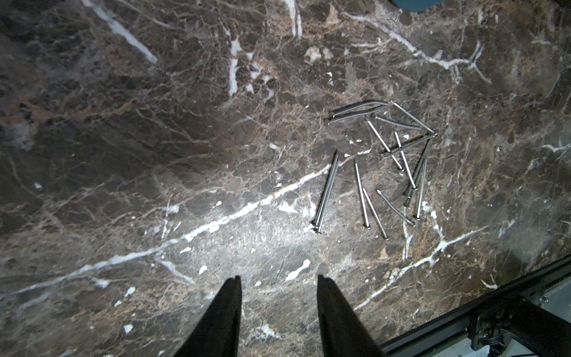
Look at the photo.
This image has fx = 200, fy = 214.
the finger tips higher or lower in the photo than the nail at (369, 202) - lower
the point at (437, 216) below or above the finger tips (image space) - above
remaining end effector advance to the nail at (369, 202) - 4.8 in
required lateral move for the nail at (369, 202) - right
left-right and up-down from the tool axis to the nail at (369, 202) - 3.9 in right and 1.5 in down
